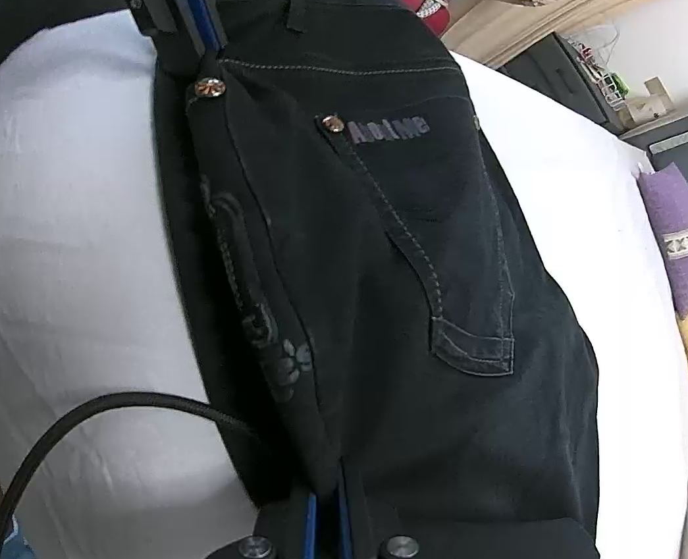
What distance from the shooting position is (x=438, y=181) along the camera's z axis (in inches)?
7.77

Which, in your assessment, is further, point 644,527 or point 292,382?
point 644,527

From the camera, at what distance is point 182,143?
0.14 meters

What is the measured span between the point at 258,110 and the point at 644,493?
2.040ft

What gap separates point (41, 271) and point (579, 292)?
15.81 inches

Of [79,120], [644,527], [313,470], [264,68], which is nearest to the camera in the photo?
[313,470]

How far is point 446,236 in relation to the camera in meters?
0.19

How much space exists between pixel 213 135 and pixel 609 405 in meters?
0.42

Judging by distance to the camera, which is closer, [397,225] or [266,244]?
[266,244]

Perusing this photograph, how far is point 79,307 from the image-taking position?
11.1 centimetres

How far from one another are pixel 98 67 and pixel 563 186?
17.13 inches

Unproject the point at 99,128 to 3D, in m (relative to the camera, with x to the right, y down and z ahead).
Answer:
(-0.095, -0.067, 0.134)

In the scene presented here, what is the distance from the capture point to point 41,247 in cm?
10.9

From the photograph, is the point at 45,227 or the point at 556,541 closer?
the point at 45,227

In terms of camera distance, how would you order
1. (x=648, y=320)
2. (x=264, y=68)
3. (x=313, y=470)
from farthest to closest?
1. (x=648, y=320)
2. (x=264, y=68)
3. (x=313, y=470)

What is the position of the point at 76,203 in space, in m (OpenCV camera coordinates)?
(-0.094, -0.032, 0.121)

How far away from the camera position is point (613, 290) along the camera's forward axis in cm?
42.3

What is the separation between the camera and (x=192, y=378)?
0.402 ft

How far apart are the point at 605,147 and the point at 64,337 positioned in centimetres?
88.8

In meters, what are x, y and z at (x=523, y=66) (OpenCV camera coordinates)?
(0.772, -0.970, 1.466)

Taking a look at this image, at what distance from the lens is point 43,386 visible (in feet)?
0.32

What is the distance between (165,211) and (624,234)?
2.189 ft

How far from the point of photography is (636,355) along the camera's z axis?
0.44 metres
